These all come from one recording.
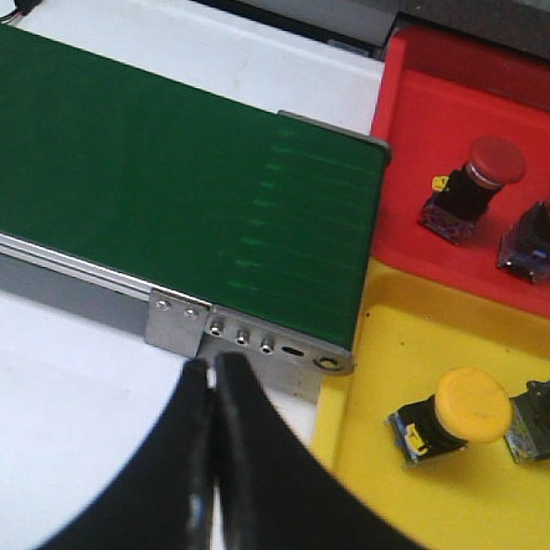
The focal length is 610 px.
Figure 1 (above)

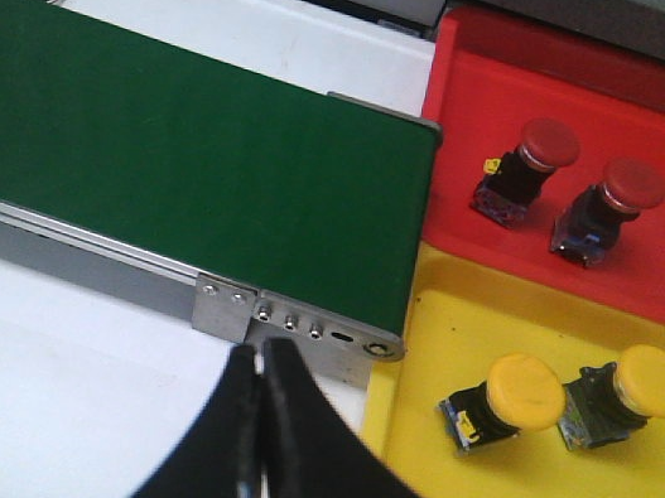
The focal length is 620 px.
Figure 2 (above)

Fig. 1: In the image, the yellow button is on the right.
